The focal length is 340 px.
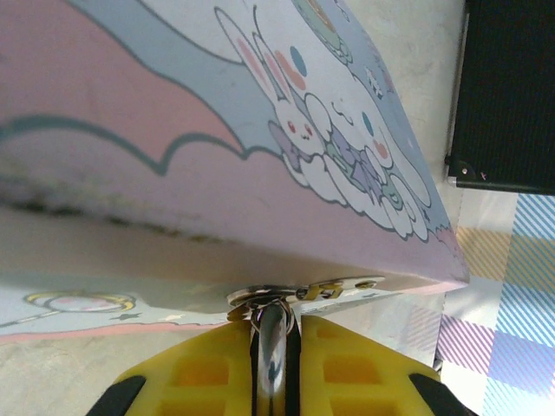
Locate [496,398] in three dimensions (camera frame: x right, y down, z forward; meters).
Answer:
(0.399, 0.338, 0.601)

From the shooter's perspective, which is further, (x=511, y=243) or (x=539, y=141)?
(x=511, y=243)

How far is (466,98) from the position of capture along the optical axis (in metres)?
0.463

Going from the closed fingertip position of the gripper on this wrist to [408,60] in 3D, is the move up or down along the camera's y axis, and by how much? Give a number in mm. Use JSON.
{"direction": "up", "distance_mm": 194}

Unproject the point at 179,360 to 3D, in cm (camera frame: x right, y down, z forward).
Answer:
(-1.9, 3.1, 6.9)

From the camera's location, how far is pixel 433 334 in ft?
1.886

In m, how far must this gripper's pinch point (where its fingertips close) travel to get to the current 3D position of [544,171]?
0.464

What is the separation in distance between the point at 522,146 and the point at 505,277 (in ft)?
0.946

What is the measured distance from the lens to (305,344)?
7.4 cm

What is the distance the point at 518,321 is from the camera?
0.587 meters

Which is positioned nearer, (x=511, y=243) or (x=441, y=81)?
(x=441, y=81)

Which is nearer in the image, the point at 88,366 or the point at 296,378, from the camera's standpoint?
the point at 296,378

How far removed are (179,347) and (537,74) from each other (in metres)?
0.517

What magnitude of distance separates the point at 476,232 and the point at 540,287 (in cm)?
13.0

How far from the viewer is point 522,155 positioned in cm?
42.3

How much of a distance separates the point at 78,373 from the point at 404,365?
14.7cm

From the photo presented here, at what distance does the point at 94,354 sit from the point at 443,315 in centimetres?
67.5

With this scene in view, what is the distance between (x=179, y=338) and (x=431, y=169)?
0.400 metres

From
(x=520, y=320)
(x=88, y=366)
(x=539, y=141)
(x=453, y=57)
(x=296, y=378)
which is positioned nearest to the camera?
(x=296, y=378)

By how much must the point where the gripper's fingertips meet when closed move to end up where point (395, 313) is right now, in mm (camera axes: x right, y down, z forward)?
(156, 98, 339)

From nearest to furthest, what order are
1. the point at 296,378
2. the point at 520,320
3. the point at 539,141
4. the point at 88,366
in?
the point at 296,378 → the point at 88,366 → the point at 539,141 → the point at 520,320

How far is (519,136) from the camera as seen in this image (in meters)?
0.424

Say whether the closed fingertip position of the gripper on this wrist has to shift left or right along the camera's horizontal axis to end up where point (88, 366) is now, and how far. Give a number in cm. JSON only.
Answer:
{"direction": "left", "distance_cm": 8.4}

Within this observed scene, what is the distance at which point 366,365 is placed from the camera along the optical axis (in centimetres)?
7.0

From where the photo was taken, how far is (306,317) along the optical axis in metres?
0.088

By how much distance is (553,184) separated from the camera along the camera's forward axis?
40.5cm

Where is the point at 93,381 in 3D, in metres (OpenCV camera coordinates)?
(-0.083, 0.080, 0.156)
